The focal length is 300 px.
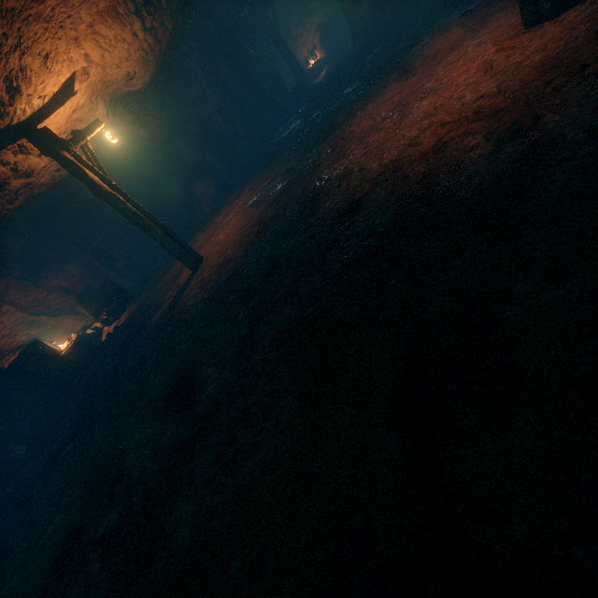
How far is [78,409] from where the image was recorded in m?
7.66

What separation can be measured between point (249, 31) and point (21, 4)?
44.2ft

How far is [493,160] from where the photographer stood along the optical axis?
3400 millimetres

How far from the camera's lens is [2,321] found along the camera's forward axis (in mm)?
12391

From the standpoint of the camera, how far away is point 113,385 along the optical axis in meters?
6.71

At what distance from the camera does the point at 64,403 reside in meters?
9.03

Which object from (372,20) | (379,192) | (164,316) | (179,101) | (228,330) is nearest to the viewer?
(379,192)

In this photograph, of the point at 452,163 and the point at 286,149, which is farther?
the point at 286,149

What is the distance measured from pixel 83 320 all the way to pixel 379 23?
17.7 m

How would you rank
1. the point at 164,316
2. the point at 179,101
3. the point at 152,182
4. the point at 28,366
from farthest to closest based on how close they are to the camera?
the point at 152,182, the point at 179,101, the point at 28,366, the point at 164,316

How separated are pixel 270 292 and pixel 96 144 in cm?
983

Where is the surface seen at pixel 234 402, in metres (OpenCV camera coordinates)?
(-0.80, 1.27, 3.69)

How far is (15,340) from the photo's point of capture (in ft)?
41.3

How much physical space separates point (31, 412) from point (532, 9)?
17.0m

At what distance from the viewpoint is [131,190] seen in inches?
558

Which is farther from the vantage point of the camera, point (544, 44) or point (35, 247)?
point (35, 247)

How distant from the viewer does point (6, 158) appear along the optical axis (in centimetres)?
720

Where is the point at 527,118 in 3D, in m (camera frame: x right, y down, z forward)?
(2.66, -2.10, 3.48)

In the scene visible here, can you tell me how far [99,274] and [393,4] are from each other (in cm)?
1691

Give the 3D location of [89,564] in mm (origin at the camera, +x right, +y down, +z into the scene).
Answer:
(-2375, 3009, 3385)

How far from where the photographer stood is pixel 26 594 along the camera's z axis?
386cm

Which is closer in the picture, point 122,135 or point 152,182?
point 122,135

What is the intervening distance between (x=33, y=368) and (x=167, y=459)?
914cm
